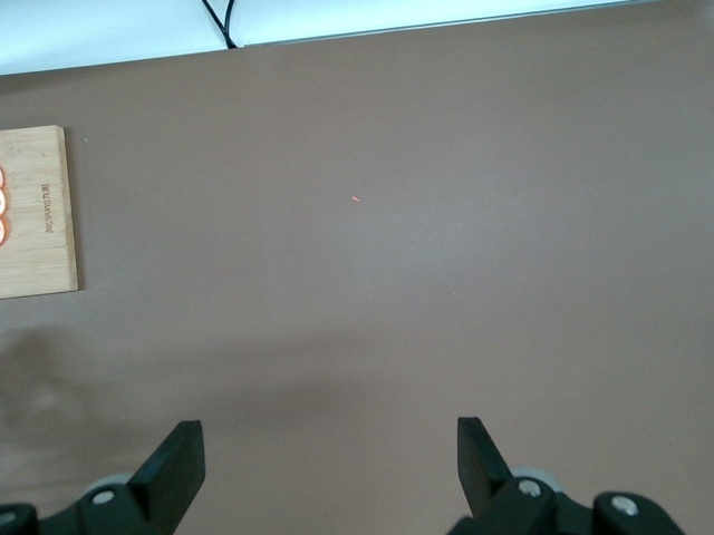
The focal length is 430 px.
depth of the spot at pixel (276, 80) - 0.62 m
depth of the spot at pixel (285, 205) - 0.62 m
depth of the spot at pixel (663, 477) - 0.60 m
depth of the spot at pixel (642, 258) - 0.61 m
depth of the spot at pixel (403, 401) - 0.61 m
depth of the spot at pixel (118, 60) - 0.62 m
